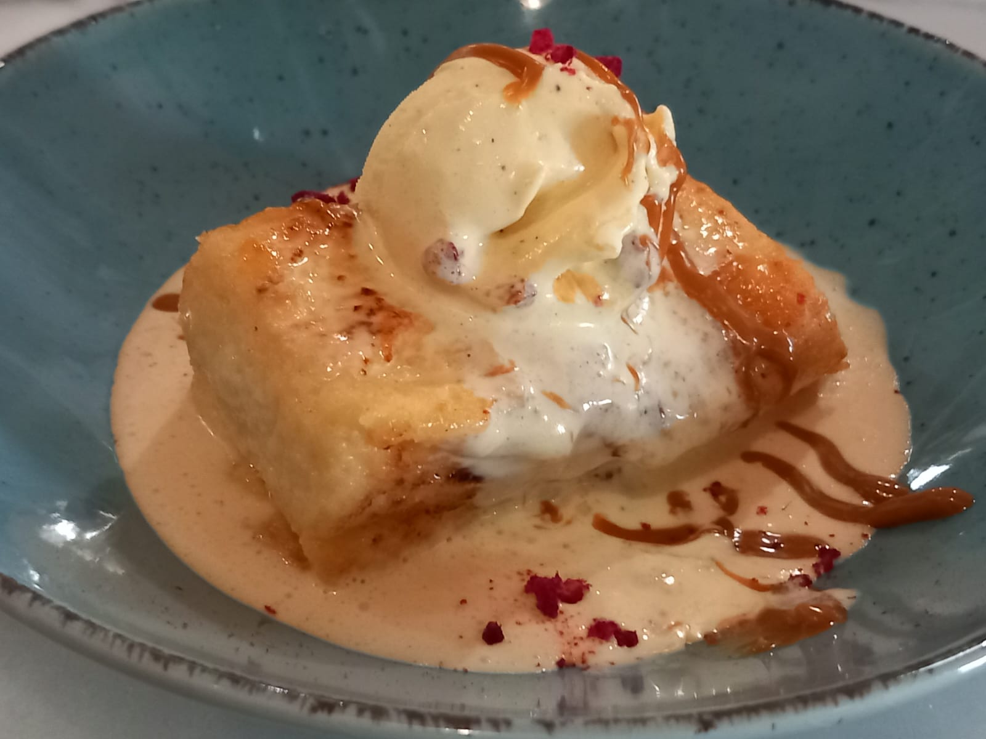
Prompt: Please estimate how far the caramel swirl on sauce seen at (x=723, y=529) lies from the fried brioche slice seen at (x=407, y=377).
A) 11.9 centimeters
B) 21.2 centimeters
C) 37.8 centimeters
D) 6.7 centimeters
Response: D) 6.7 centimeters

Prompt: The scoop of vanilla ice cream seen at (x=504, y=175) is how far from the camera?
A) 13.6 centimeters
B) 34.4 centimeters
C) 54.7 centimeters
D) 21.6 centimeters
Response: D) 21.6 centimeters

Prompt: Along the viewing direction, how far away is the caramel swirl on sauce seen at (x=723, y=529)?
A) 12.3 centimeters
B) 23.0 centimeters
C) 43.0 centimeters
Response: B) 23.0 centimeters

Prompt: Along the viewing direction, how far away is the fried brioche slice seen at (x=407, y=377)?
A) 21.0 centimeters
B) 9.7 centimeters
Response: A) 21.0 centimeters

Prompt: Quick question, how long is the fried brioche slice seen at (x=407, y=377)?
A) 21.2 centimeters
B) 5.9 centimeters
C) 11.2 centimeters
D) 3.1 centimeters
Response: C) 11.2 centimeters

